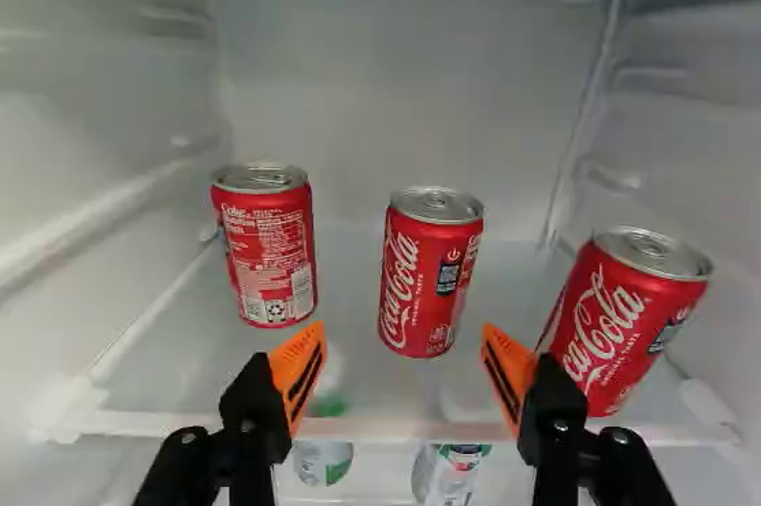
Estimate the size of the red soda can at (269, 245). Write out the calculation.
Actual size ≈ 11.0 cm
Edge pixels: (255, 163), (283, 326)
Apparent size = √((283 − 255)² + (326 − 163)²) = 165 px
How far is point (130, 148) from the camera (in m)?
0.21
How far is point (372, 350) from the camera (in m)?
0.26
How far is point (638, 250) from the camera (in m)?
0.16
